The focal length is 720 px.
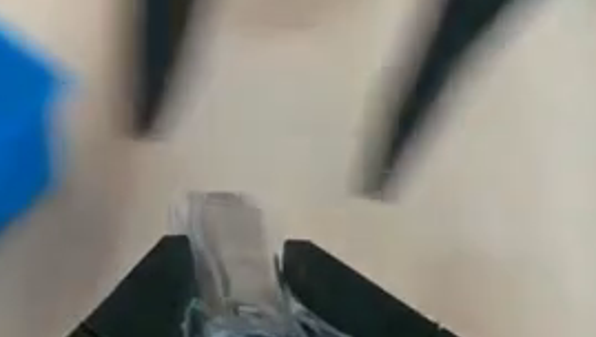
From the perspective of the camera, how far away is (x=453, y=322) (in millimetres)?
255

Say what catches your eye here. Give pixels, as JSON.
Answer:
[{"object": "clear wrapper", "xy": [233, 247]}]

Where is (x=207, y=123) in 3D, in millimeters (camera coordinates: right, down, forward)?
(-39, -19, 298)

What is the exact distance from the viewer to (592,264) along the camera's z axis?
26.9cm

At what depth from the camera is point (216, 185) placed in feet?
0.923

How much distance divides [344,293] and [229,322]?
0.014 metres

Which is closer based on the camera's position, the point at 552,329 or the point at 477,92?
the point at 552,329

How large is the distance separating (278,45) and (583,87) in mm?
126

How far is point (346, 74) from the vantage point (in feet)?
1.032

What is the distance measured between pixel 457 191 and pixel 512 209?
0.020 metres

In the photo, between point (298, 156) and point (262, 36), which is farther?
point (262, 36)

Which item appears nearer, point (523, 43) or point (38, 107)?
point (38, 107)

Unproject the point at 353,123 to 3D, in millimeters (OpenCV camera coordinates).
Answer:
(21, -19, 300)

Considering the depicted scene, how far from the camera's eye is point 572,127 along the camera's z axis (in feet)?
0.991

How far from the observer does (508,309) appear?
0.258 m

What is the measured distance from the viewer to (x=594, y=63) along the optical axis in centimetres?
32.1

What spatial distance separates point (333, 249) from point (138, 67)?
141 millimetres

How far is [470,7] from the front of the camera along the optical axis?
134 mm
